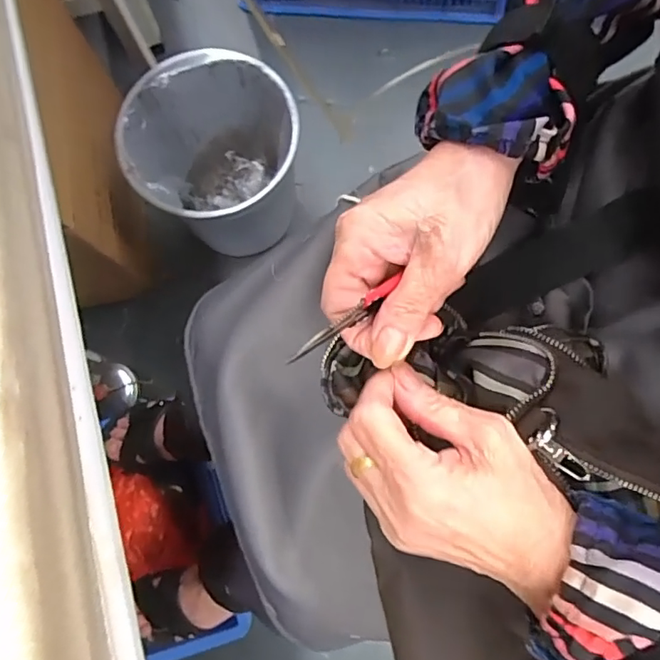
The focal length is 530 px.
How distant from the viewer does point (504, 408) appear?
0.856ft

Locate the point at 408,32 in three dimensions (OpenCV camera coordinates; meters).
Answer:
(0.139, -0.529, 0.942)

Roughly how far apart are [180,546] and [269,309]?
515 millimetres

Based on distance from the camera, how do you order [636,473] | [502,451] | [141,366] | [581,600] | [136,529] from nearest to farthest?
[581,600]
[502,451]
[636,473]
[136,529]
[141,366]

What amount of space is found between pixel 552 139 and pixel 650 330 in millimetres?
126

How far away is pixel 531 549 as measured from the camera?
0.214 m

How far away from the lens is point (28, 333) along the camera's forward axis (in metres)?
0.264

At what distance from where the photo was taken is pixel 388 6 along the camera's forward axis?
92.2 centimetres

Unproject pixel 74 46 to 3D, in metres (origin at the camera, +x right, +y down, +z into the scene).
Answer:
(-0.362, -0.401, 0.750)

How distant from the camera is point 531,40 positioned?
235 millimetres

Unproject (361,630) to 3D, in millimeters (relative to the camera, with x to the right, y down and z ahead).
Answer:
(20, 194, 342)

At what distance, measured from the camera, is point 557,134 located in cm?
22.1

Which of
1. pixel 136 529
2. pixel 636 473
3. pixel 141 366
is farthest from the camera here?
pixel 141 366

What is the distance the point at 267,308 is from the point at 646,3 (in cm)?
25.8

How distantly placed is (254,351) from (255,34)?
0.874m

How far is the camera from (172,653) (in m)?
0.698

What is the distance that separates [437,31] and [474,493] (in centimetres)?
94.6

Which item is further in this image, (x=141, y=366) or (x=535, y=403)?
(x=141, y=366)

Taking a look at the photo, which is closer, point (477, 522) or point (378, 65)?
point (477, 522)

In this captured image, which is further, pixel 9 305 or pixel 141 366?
pixel 141 366

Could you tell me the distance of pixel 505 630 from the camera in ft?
0.946

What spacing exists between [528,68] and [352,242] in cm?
11.0

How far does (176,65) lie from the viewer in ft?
2.367
